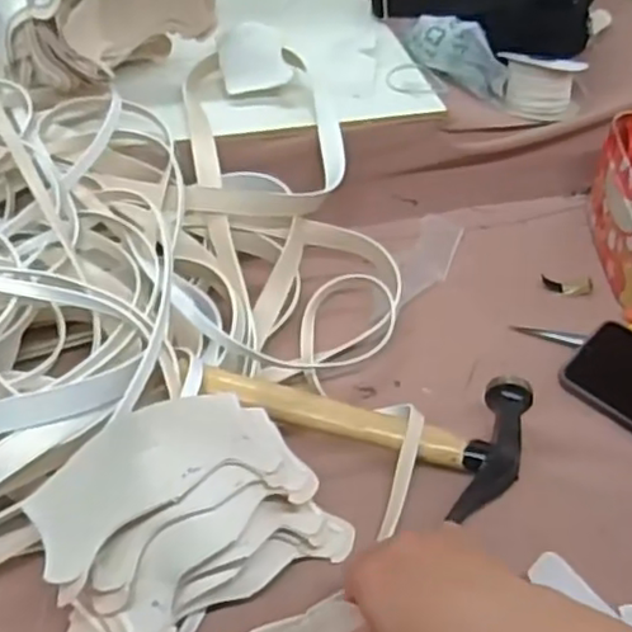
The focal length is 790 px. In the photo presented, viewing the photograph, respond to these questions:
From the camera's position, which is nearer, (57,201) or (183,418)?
(183,418)

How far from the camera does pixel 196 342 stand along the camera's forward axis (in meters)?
0.596

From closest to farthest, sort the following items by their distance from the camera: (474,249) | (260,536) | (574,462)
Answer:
(260,536) < (574,462) < (474,249)

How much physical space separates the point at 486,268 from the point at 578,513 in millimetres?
250

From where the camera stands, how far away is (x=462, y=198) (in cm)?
76.8

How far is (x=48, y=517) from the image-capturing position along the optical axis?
429 millimetres

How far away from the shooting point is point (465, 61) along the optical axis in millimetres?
783

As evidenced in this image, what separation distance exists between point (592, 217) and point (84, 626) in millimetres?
557

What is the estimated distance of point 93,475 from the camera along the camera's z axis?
42.8 centimetres

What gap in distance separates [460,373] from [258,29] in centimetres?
36.6

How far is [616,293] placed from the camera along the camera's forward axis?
0.671 m

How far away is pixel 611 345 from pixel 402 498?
233mm

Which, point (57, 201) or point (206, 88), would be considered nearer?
point (57, 201)

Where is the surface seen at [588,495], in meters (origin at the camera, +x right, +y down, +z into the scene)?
(0.187, 0.123, 0.529)

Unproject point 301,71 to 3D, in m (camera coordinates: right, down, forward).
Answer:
(-0.013, -0.226, 0.725)

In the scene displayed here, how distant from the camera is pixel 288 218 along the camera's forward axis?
660 mm

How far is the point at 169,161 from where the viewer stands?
66.1cm

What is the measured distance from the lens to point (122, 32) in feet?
2.278

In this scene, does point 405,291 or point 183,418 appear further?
point 405,291

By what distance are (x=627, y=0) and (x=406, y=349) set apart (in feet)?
1.834

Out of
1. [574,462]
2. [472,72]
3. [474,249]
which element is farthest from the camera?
[472,72]

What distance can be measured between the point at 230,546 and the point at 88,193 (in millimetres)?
325

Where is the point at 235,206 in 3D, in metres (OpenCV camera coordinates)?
(-0.065, -0.090, 0.650)
